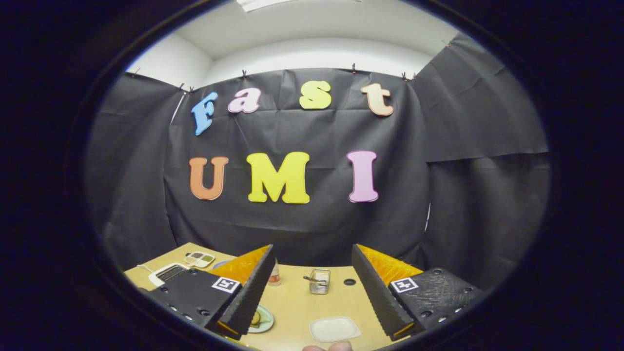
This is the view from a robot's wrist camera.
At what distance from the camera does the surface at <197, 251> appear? It's about 64.8cm away.
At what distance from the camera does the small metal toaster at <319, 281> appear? It's about 47.0cm away.
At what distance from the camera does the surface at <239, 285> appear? It's about 6.2cm away.
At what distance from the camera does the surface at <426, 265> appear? It's about 63.8cm away.
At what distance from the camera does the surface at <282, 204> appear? It's about 85.3cm away.
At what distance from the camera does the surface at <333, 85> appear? It's about 83.0cm away.
